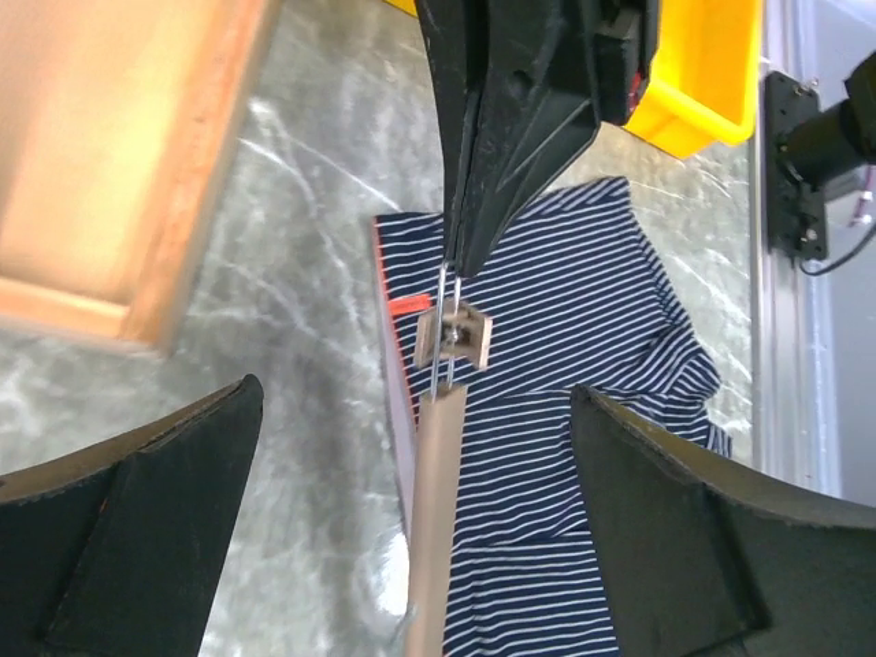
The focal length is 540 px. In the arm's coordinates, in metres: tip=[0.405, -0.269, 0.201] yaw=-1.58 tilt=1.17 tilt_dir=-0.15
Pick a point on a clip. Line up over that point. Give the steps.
Clip: at (453, 337)
Where the gripper would land: (325, 439)
Offset right in the picture ≈ 0.030 m
Offset up in the picture ≈ 0.031 m
Picture right, in the arm's axes = (cos(yaw), sin(yaw)) = (cos(-1.58), sin(-1.58)) = (-0.009, -1.000)
Picture up, in the arm's axes = (-sin(yaw), cos(yaw)) = (1.000, -0.009)
Move = offset right × picture right + offset up × picture up = 0.030 × (-0.009, -1.000) + 0.031 × (1.000, -0.009) = (0.031, -0.030) m
Goal = tip + move = (0.405, -0.269) + (0.031, -0.030) = (0.436, -0.299) m
Length of the move = √(0.031² + (-0.030)²) = 0.043 m
Lined up already (within 0.02 m)? 0.043 ≥ 0.02, so no
